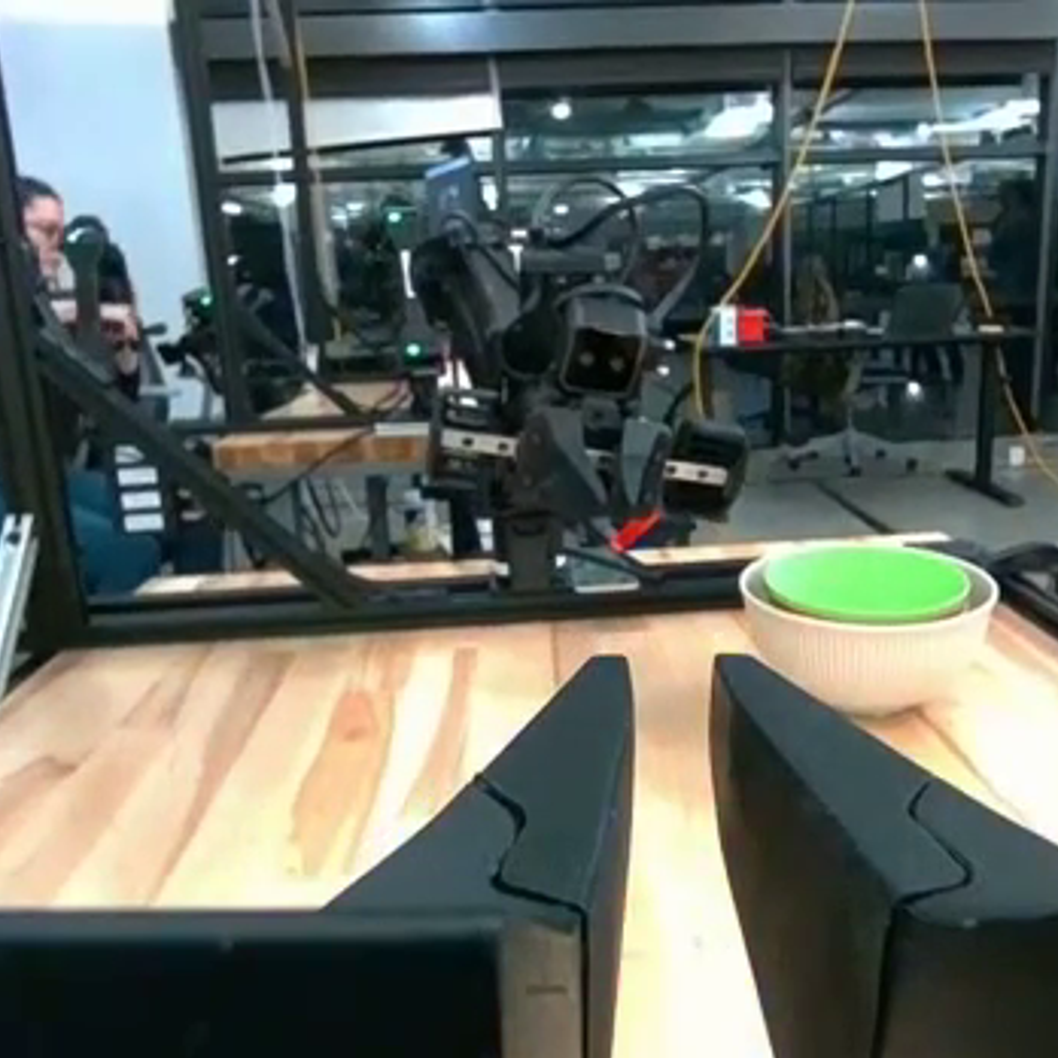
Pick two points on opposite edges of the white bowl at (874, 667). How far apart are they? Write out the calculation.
Real span ≈ 13.2 cm
Edge pixels: (749, 623), (982, 641)
Span in the image = √((982 − 749)² + (641 − 623)²) = 234 px
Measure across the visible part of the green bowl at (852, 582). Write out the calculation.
Real span ≈ 12.2 cm
Edge pixels: (767, 585), (968, 585)
Span in the image = 968 − 767 = 201 px
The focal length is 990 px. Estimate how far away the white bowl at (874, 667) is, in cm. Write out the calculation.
Depth = focal length × real span / span in the image = 990 × 13.2 / 234 = 55.8 cm
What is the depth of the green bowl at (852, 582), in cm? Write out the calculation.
Depth = focal length × real span / span in the image = 990 × 12.2 / 201 = 60.1 cm
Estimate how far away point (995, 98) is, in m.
4.531
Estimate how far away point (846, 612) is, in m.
0.616
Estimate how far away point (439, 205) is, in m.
0.673
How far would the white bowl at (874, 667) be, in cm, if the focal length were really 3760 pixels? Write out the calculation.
Depth = focal length × real span / span in the image = 3760 × 13.2 / 234 = 212.1 cm
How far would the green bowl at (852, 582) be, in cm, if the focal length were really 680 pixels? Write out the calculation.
Depth = focal length × real span / span in the image = 680 × 12.2 / 201 = 41.3 cm
